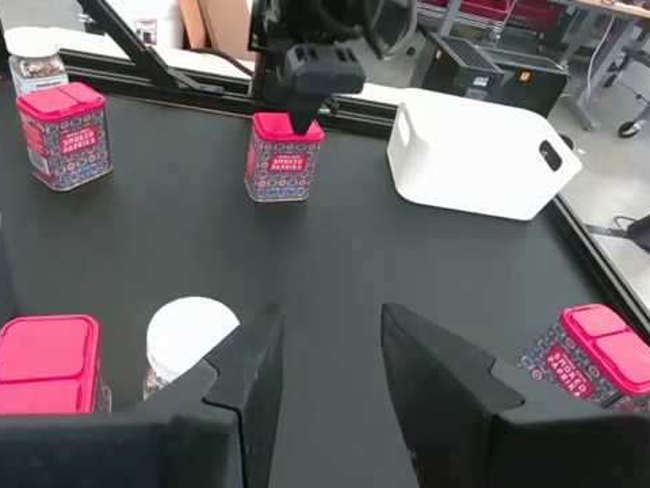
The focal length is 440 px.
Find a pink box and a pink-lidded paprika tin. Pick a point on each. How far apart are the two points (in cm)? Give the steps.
Pink box: at (589, 354), depth ≈ 28.9 cm
Pink-lidded paprika tin: at (62, 110), depth ≈ 37.8 cm
Difference across the image ≈ 43.8 cm
Depth difference = 37.8 − 28.9 = 8.9 cm
Straight-line distance = √(difference across the image² + depth difference²) = √(43.8² + 8.9²) = 44.7 cm
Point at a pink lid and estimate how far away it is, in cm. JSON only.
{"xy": [41, 374], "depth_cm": 20.7}
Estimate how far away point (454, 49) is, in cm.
222.8
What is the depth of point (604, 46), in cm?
344.0
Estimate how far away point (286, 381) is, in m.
0.32
